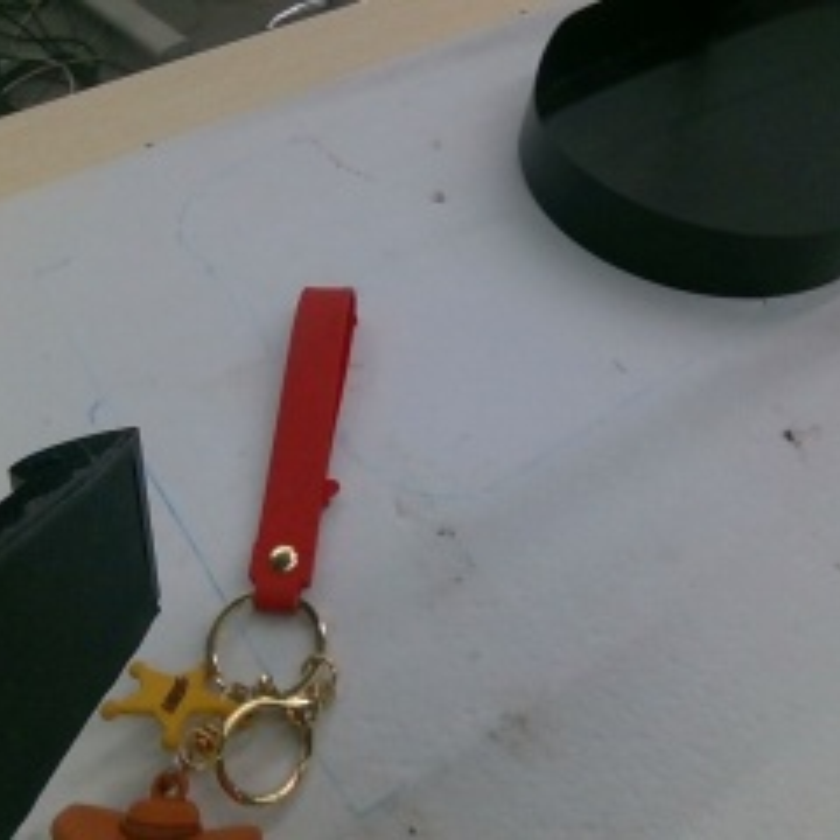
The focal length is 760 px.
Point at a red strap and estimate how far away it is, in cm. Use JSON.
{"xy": [295, 488], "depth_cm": 21.1}
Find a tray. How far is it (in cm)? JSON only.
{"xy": [757, 131], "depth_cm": 32.7}
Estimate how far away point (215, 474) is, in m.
0.223
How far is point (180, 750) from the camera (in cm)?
17.7
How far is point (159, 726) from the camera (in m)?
0.180
